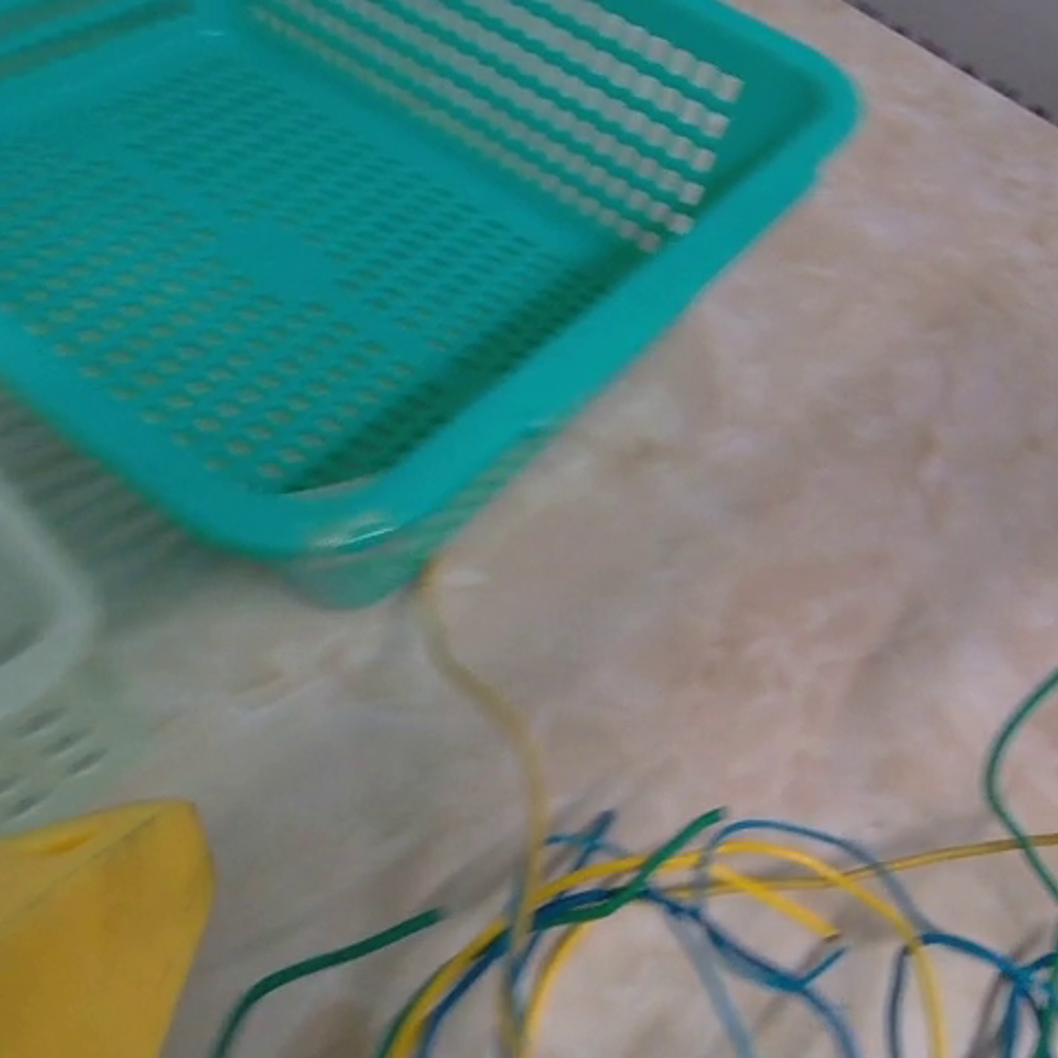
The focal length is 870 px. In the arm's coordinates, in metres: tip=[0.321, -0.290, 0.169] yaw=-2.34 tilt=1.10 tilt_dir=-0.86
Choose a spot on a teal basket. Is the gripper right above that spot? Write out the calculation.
Teal basket: at (307, 254)
Where the gripper would land: (528, 1029)
Error right in the image ≈ -0.113 m
Error up in the image ≈ 0.268 m
Image right, in the arm's axes = (cos(yaw), sin(yaw)) = (cos(-2.34), sin(-2.34)) = (-0.696, -0.718)
Image up, in the arm's axes = (-sin(yaw), cos(yaw)) = (0.718, -0.696)
Move = error right × image right + error up × image up = -0.113 × (-0.696, -0.718) + 0.268 × (0.718, -0.696) = (0.271, -0.105) m
Goal = tip + move = (0.321, -0.290) + (0.271, -0.105) = (0.592, -0.395) m
Length of the move = √(0.271² + (-0.105)²) = 0.291 m
Lined up (within 0.02 m)? 0.291 ≥ 0.02, so no
